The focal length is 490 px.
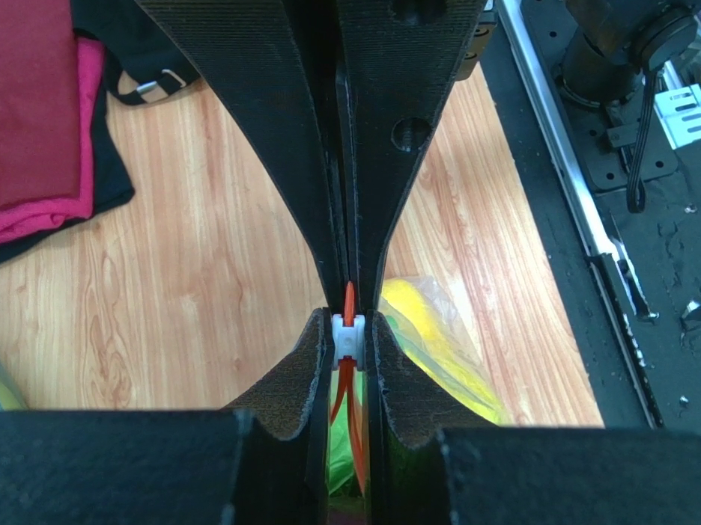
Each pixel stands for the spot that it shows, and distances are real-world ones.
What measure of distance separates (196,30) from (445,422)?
7.2cm

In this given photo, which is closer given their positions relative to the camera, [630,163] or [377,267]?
[377,267]

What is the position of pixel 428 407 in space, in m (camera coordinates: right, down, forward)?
(0.013, 0.024, 0.079)

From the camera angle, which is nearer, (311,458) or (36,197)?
(311,458)

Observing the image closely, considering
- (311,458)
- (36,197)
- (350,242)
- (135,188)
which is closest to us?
(311,458)

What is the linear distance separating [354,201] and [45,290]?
41.0 cm

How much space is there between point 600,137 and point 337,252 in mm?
355

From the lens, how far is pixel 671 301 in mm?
366

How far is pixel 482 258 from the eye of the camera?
0.392 meters

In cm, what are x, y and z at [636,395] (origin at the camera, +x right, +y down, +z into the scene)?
(21.5, 10.0, 36.0)

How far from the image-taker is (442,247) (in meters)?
0.397

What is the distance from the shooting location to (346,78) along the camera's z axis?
91mm

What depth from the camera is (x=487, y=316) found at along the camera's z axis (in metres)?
0.379

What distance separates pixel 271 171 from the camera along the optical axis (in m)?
0.112

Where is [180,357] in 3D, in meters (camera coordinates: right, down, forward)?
(-0.139, 0.078, 0.396)

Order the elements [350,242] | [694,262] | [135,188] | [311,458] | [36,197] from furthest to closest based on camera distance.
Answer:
[135,188], [36,197], [694,262], [350,242], [311,458]

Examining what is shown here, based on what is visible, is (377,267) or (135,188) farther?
(135,188)

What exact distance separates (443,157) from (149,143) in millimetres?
269

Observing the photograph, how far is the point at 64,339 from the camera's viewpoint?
1.345 feet

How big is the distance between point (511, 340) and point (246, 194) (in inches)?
9.91

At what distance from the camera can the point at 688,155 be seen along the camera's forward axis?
39.0 centimetres

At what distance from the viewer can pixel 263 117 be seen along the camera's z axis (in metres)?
0.097

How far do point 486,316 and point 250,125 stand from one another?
1.035 feet
